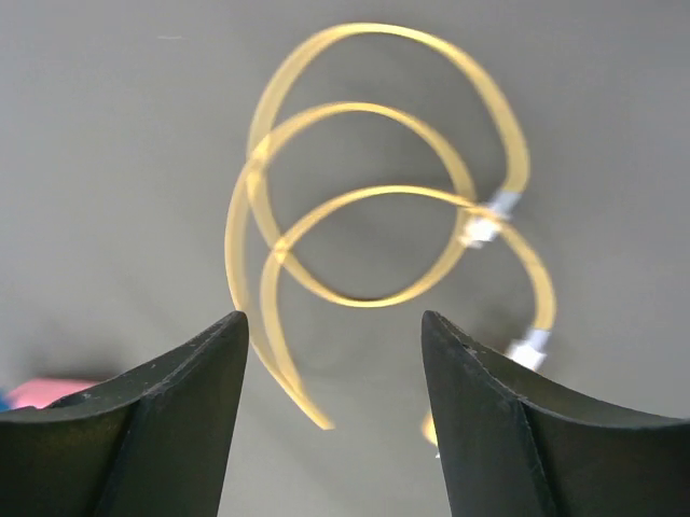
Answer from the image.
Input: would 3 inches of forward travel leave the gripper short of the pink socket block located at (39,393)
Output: No.
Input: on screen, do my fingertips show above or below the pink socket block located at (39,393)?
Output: Above.
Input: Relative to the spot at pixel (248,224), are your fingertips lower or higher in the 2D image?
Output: Lower.
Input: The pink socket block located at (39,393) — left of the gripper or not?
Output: Yes.
